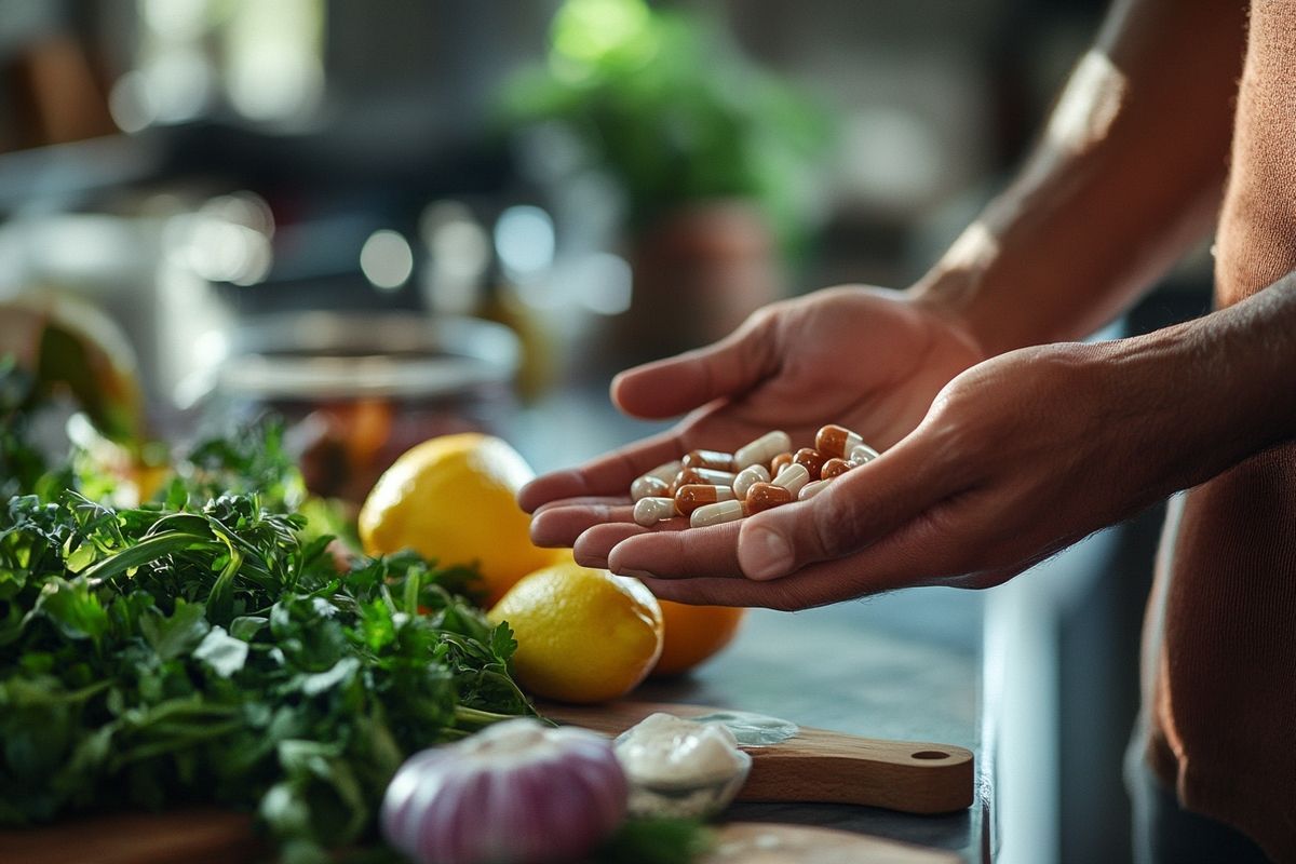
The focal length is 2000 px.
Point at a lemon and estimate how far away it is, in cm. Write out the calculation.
Location: (458, 508)
Edges: (377, 482), (558, 552)
Size in the image = √((558 − 377)² + (552 − 482)²) = 194 px
Real size ≈ 6.2 cm
Depth = focal length × real size ÷ size in the image = 2000 × 6.2 ÷ 194 = 63.9 cm
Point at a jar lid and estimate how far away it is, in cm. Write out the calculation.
Location: (365, 356)
Edges: (226, 359), (518, 351)
Size in the image = √((518 − 226)² + (359 − 351)²) = 292 px
Real size ≈ 11.8 cm
Depth = focal length × real size ÷ size in the image = 2000 × 11.8 ÷ 292 = 80.8 cm
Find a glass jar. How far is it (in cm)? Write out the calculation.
Location: (368, 385)
Edges: (215, 393), (513, 380)
Size in the image = √((513 − 215)² + (393 − 380)²) = 298 px
Real size ≈ 11.3 cm
Depth = focal length × real size ÷ size in the image = 2000 × 11.3 ÷ 298 = 75.8 cm
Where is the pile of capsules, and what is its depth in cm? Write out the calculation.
Location: (746, 476)
Edges: (635, 502), (876, 450)
Size in the image = √((876 − 635)² + (502 − 450)²) = 247 px
Real size ≈ 7.5 cm
Depth = focal length × real size ÷ size in the image = 2000 × 7.5 ÷ 247 = 60.7 cm
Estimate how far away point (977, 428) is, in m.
0.525
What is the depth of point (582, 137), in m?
1.121
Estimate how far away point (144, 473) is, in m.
0.732
